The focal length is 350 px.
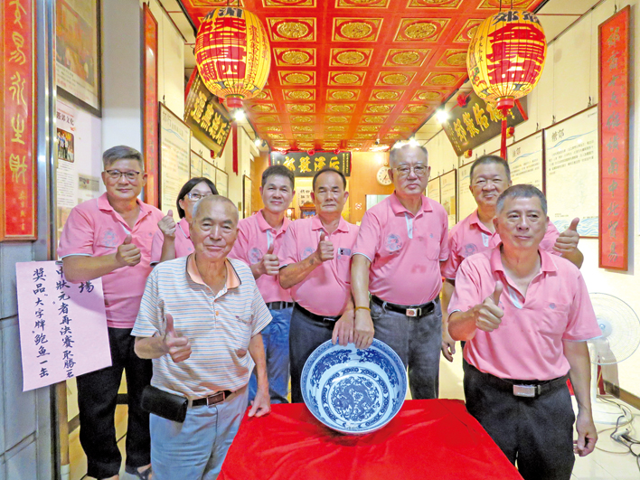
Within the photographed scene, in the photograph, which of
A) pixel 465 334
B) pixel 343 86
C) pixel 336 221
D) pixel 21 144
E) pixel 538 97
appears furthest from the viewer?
pixel 343 86

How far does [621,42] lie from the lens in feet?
9.29

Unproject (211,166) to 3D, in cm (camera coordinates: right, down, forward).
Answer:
(-180, -120, 574)

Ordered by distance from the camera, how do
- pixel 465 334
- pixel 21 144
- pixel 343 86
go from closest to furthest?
pixel 465 334, pixel 21 144, pixel 343 86

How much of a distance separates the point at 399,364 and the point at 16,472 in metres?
1.72

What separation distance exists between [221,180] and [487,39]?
501cm

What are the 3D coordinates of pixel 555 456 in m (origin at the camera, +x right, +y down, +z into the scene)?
(0.85, 0.78, 1.26)

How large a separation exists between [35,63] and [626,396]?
15.2ft

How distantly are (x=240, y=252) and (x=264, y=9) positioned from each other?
261cm

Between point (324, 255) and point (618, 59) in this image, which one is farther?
point (618, 59)

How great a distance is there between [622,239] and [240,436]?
3.34 meters

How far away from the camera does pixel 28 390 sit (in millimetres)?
1548

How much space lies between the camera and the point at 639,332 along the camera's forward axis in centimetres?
231

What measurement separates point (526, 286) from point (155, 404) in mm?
1429

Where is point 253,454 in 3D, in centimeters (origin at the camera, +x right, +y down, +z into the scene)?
(-20, 65, 105)

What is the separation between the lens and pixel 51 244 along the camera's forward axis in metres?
1.69

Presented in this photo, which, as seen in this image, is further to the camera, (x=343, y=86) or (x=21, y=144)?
(x=343, y=86)

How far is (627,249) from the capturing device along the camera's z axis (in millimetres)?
2877

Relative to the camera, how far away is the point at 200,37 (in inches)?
105

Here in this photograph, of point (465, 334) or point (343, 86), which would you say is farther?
point (343, 86)

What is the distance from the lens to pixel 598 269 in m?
3.28

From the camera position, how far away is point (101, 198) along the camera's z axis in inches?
72.7

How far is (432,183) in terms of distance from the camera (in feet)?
26.5
